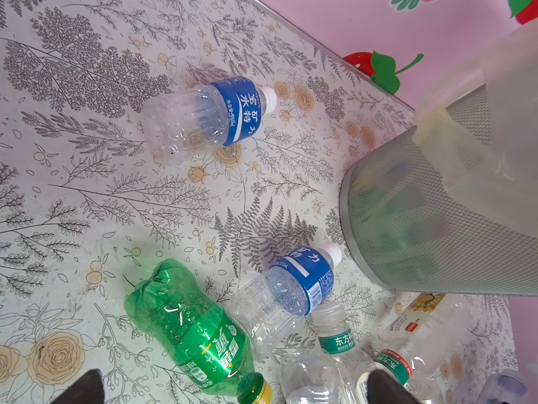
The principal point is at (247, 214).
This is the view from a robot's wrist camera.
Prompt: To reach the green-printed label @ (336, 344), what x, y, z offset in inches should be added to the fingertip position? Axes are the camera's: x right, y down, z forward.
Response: (4.6, 2.9, 8.8)

